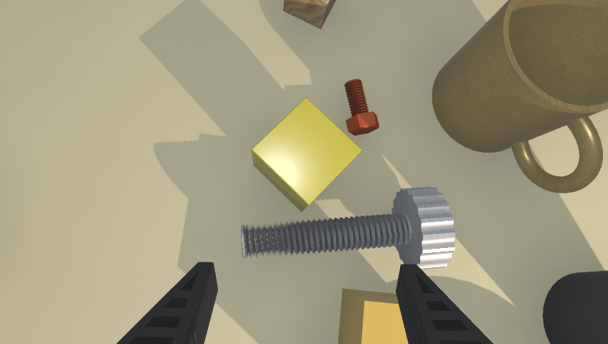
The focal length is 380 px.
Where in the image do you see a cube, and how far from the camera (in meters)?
(303, 154), 0.205 meters

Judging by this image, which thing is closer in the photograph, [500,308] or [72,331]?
[72,331]

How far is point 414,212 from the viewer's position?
0.209m

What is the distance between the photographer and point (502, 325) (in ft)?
0.791

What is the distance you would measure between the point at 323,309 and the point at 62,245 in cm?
16.2

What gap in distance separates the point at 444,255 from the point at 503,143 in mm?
88

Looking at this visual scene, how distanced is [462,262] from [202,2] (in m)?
0.251

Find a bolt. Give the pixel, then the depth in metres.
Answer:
(406,228), 0.214 metres

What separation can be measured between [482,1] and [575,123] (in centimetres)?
13.9

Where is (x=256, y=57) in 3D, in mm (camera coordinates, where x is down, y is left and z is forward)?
(-79, 33, 260)

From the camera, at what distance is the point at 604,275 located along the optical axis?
0.715 feet

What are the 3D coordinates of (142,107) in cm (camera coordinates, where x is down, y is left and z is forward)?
(-4.2, 10.5, 24.5)

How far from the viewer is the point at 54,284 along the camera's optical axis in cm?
22.0

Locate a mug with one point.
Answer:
(515,107)

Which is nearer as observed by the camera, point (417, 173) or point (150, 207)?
point (150, 207)

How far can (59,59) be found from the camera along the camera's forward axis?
24.6 cm

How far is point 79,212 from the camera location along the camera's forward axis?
229mm

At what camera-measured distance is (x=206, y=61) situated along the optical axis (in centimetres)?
25.6

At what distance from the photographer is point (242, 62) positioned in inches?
10.16
